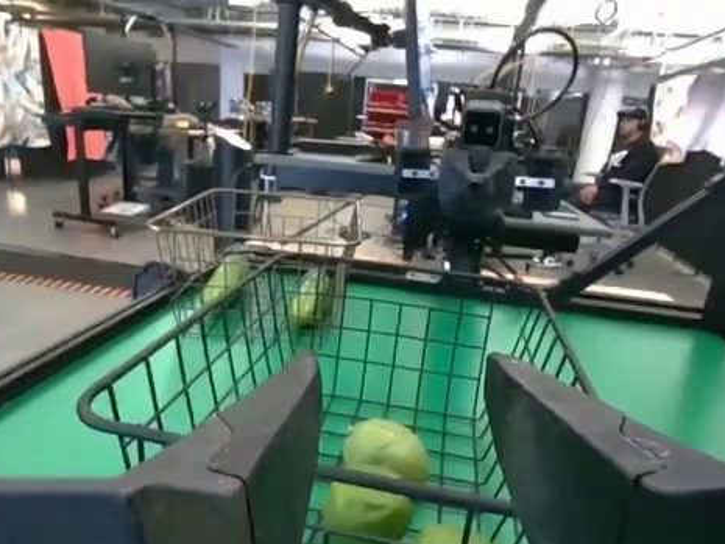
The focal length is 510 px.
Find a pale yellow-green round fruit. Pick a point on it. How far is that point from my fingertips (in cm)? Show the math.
Where the fingertips would meet: at (406, 374), depth ≈ 11.0 cm
Pale yellow-green round fruit: at (381, 445), depth ≈ 31.7 cm
Ahead = object depth − fingertip depth = 31.7 − 11.0 = 20.7 cm
Right of the fingertips ≈ 0.3 cm
Down from the fingertips ≈ 8.1 cm
Distance = √(ahead² + right² + down²) = √(20.7² + 0.3² + 8.1²) = 22.2 cm
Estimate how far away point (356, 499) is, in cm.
28.5
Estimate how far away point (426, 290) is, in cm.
76.3
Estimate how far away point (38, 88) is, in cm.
446.0
